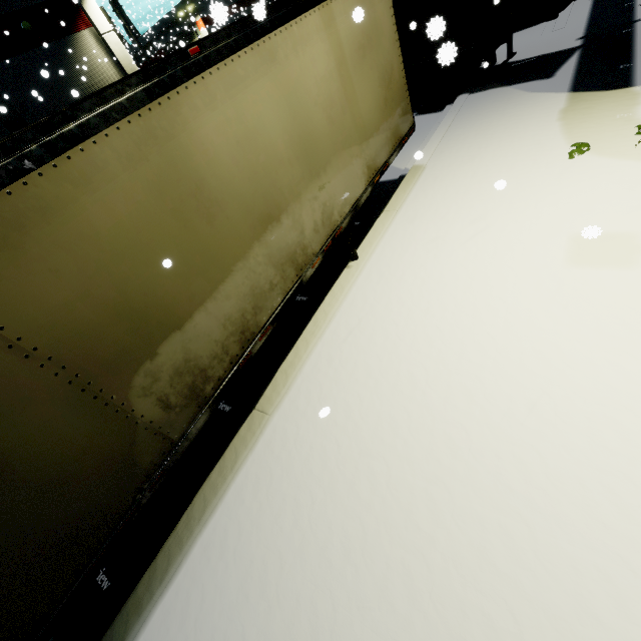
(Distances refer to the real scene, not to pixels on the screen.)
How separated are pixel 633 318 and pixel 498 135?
5807mm

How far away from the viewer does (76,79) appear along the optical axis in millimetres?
18781

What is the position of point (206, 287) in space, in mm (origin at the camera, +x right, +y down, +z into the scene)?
(-1232, -353, 3475)

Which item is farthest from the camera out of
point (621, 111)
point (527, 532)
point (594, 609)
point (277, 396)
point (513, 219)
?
point (621, 111)

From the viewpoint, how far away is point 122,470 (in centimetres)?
301

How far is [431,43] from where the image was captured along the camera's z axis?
9.66 m

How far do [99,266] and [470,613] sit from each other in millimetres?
4037

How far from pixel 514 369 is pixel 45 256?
4.51 m

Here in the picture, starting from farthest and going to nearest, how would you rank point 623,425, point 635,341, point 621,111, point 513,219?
point 621,111
point 513,219
point 635,341
point 623,425

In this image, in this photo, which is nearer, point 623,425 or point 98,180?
point 98,180

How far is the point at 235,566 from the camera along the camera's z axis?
3357 mm

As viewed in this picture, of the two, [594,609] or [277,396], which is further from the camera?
[277,396]

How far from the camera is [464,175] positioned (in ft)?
22.2

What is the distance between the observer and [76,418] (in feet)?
8.73

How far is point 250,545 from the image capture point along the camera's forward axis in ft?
11.3

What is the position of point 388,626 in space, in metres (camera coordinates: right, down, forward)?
(0.55, 2.48, 2.60)

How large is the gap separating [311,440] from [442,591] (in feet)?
6.25

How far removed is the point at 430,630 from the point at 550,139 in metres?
8.13

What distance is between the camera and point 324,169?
4793mm

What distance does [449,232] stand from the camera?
18.7ft

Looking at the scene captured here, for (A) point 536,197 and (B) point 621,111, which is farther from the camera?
(B) point 621,111

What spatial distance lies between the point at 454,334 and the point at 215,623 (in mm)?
4065

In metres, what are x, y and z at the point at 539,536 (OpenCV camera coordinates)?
(1.78, 1.76, 2.61)
